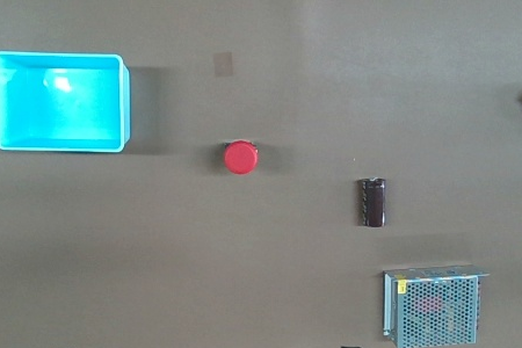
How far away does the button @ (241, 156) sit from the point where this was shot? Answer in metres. Approx. 0.52 m
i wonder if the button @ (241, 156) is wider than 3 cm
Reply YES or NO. YES
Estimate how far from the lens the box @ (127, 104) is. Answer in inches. Approx. 22 in
